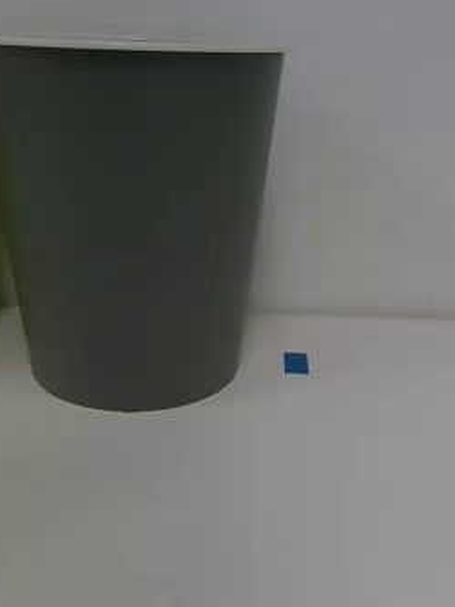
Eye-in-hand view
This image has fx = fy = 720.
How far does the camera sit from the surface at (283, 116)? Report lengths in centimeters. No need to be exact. 59 centimeters
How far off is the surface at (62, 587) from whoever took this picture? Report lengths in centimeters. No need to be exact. 33 centimeters
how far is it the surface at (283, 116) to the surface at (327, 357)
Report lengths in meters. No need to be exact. 0.20 meters
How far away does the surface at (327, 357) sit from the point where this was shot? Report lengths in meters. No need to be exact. 0.57 meters
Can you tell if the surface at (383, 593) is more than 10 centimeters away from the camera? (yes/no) Yes
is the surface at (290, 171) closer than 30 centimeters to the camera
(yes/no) No
